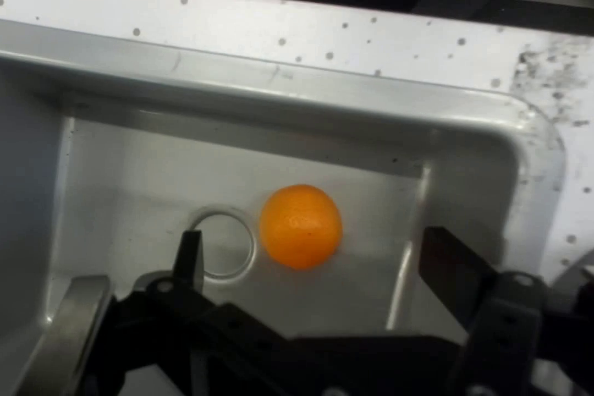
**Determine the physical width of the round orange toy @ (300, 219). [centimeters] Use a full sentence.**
For the round orange toy @ (300, 219), the width is 4.3 centimeters.

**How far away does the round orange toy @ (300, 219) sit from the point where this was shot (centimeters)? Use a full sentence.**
The camera's distance to the round orange toy @ (300, 219) comes out to 20.2 centimeters.

